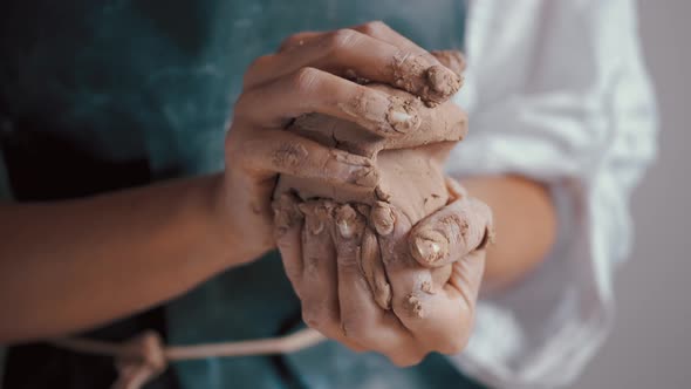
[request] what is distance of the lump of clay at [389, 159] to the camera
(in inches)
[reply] Looks like 22.1 in.
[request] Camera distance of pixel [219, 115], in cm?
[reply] Approximately 74.3 cm.
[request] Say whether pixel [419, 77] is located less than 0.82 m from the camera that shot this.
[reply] yes
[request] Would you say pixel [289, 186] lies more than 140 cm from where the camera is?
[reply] no
